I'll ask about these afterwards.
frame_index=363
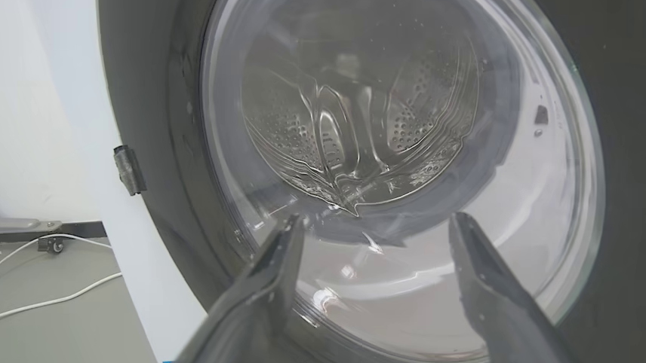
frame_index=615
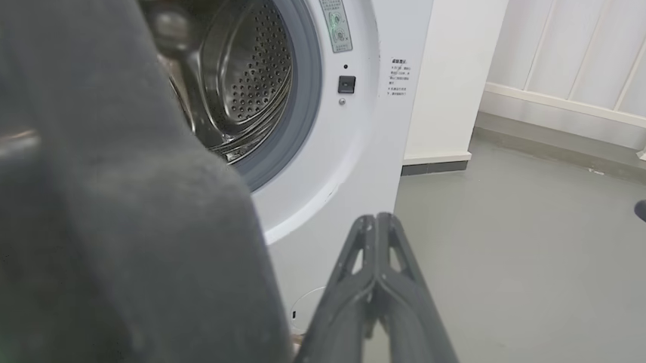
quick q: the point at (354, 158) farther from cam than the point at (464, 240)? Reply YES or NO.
NO
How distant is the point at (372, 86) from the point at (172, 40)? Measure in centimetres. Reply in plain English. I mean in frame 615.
~46 centimetres
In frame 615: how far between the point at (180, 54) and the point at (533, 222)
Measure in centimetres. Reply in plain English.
My estimate is 103 centimetres.
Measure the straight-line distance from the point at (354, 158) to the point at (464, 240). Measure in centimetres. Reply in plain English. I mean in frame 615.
approx 60 centimetres
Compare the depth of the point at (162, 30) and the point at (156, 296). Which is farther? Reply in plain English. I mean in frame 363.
The point at (156, 296) is further.
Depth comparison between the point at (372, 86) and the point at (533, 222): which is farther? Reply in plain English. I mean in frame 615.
Looks like the point at (533, 222).
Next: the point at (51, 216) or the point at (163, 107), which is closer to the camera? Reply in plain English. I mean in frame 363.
Closer: the point at (163, 107)
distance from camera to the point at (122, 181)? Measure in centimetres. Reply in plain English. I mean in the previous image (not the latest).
Around 40 centimetres.
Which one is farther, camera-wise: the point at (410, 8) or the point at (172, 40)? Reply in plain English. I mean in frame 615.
The point at (172, 40) is farther.
